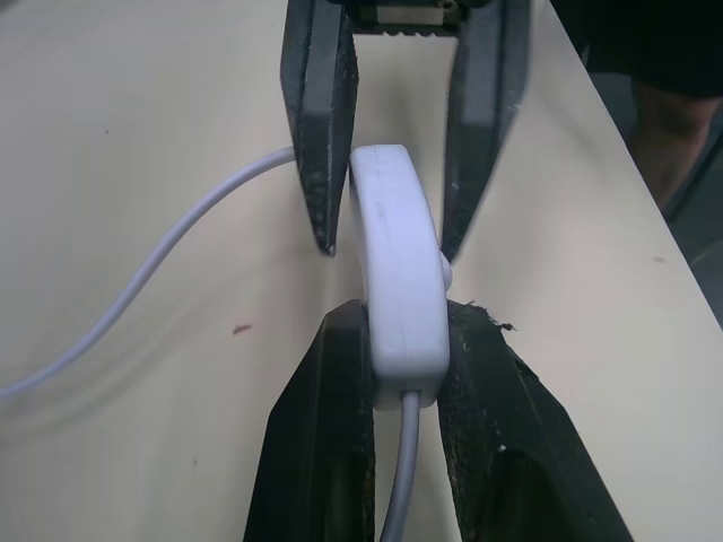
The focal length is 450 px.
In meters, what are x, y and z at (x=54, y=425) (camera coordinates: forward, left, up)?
(0.149, 0.104, -0.052)

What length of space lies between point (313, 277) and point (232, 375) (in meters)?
0.05

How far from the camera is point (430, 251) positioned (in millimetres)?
82

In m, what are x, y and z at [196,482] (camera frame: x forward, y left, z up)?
(0.135, 0.051, -0.064)

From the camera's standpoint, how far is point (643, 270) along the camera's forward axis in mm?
172

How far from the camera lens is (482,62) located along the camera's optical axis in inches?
4.00

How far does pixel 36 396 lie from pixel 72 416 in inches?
0.71

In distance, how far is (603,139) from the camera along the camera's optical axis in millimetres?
222

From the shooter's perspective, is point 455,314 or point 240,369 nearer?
point 455,314

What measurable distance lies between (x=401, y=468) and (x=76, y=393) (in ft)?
0.44

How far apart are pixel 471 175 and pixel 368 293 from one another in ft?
0.14

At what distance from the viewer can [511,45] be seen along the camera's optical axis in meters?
0.10

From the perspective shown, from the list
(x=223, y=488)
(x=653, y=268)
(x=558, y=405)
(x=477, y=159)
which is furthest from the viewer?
(x=653, y=268)

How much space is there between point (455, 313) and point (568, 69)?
0.816 ft

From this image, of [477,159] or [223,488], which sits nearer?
[477,159]

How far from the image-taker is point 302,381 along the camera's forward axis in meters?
0.07

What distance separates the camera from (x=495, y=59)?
102 millimetres

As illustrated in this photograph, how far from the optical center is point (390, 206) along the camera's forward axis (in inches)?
3.44

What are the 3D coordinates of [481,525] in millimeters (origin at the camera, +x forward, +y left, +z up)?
(66, -18, -38)

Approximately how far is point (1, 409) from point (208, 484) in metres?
0.08

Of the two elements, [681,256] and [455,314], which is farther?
[681,256]

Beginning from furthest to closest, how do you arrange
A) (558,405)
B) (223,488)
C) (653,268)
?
1. (653,268)
2. (223,488)
3. (558,405)

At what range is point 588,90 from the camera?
249 millimetres
